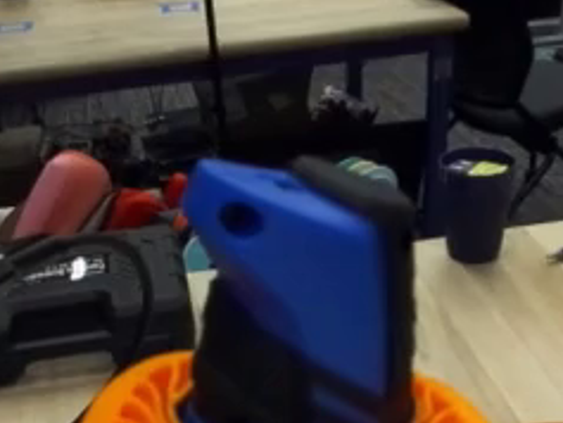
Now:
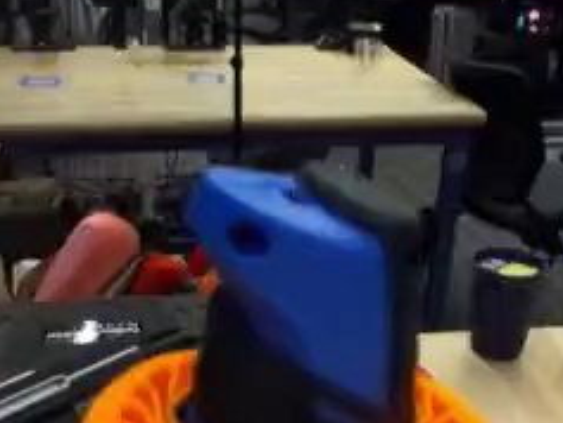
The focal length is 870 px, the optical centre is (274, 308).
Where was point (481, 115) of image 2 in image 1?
[463, 18]
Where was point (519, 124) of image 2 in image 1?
[505, 25]
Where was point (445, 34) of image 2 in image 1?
out of view
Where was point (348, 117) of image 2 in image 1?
[328, 33]
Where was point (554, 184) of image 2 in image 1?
[546, 83]
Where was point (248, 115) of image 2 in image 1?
[225, 41]
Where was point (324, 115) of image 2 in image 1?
[301, 33]
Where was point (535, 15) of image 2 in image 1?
out of view
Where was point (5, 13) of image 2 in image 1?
out of view
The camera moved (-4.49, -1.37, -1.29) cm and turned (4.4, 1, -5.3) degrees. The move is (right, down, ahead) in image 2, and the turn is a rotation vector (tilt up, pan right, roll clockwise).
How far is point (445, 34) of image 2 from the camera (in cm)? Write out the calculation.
In image 1: out of view, so can't triangulate
Depth by eye ≈ 448.6 cm
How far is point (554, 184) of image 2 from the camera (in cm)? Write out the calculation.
In image 1: (546, 83)
Lens distortion: small
Without the rotation = (546, 83) rotated by (-4.4, -1, 5.3) degrees = (541, 179)
Shift in x = 541 - 554 = -13 px
Pixels from centre = 541 - 274 = 267 px
Depth = (focal length * move right - pixels from centre * move ahead) / shift = (870 * (-4.49) - 267 * (-1.29)) / (-13) = (-3906.3 - (-344.43)) / (-13) = -3561.87 / (-13) = 274.0 cm
